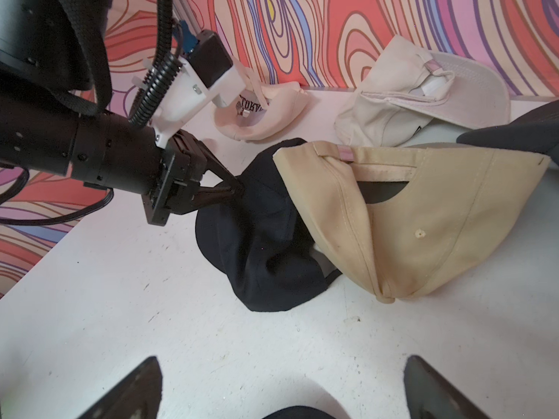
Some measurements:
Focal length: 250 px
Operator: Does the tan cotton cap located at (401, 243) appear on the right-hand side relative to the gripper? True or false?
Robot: true
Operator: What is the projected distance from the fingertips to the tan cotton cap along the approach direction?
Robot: 15.3 centimeters
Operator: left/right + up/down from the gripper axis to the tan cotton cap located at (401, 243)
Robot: 11.2 centimeters to the right and 3.8 centimeters down
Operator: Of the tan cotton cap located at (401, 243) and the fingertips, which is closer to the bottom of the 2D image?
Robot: the fingertips
